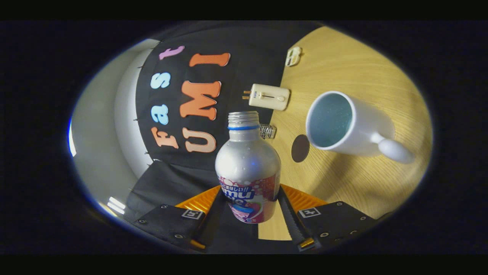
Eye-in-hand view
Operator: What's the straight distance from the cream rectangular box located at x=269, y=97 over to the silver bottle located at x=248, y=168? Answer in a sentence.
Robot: A string stretched from the cream rectangular box to the silver bottle would measure 44.7 centimetres.
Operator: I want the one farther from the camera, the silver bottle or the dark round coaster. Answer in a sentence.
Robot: Looking at the silver bottle and the dark round coaster, the one further back is the dark round coaster.
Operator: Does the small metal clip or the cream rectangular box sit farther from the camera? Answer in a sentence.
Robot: Depth comparison of the small metal clip and the cream rectangular box: the farther is the small metal clip.
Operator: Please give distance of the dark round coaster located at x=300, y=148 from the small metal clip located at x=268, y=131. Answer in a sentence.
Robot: The small metal clip lies at a distance from the dark round coaster of about 30.6 centimetres.
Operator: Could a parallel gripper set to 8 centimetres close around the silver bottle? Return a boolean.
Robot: True
